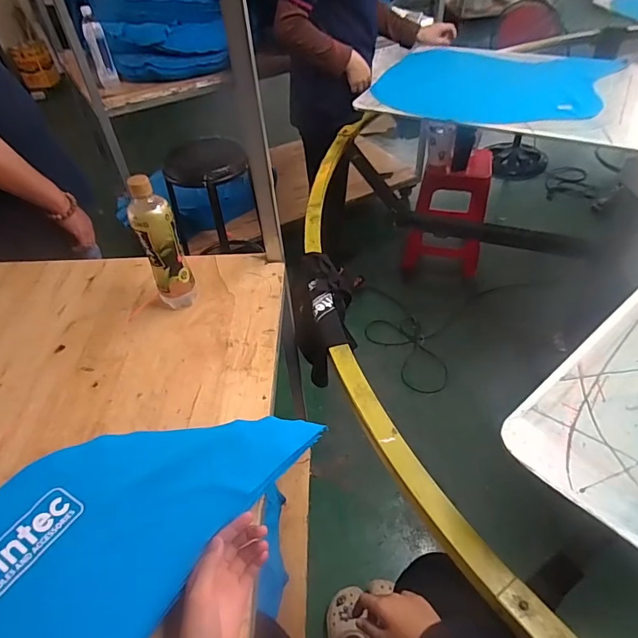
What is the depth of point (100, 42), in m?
1.387
